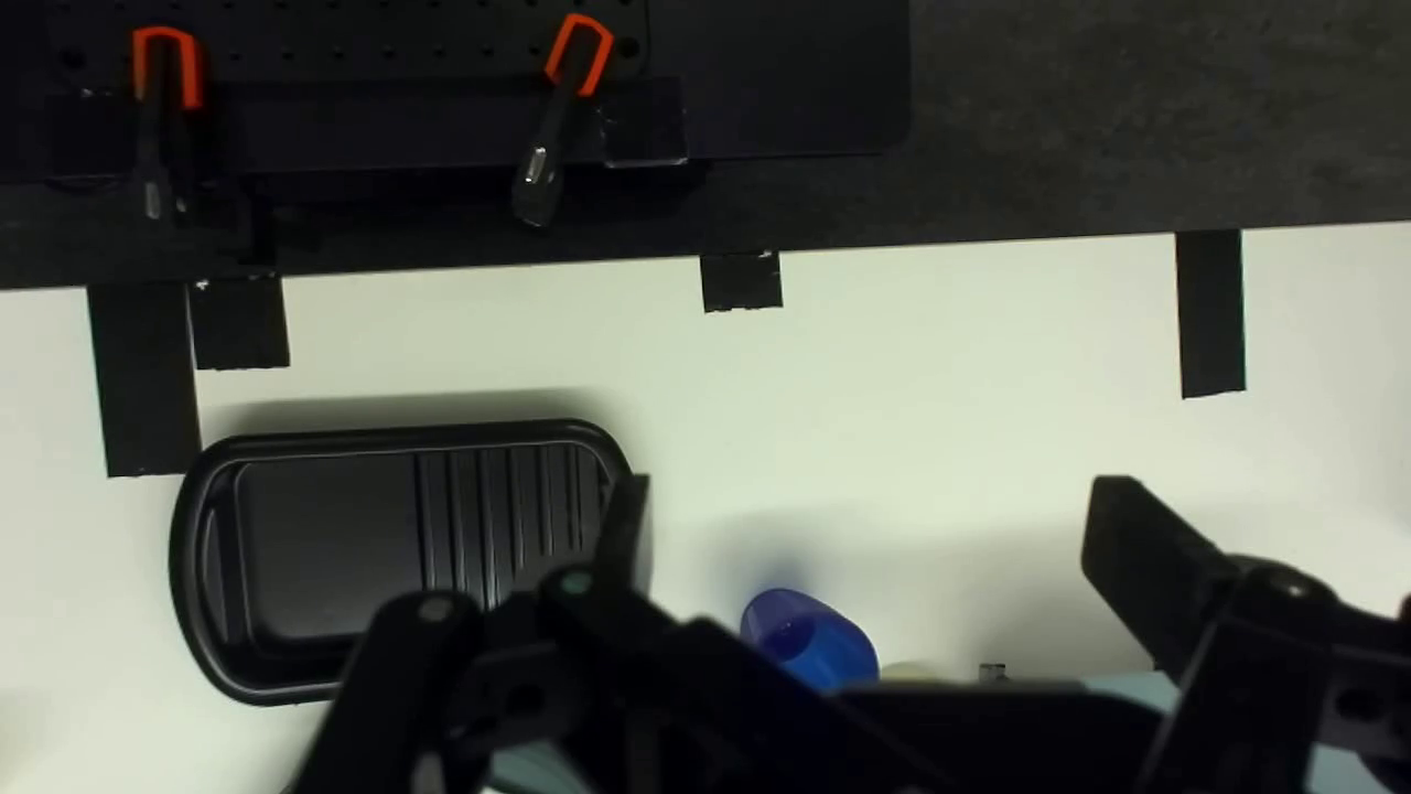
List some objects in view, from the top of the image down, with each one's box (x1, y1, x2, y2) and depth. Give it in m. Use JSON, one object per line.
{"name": "black orange clamp", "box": [511, 13, 614, 227], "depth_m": 0.414}
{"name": "black orange clamp", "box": [132, 26, 205, 222], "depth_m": 0.390}
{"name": "blue plastic cup", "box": [741, 589, 879, 691], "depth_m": 0.482}

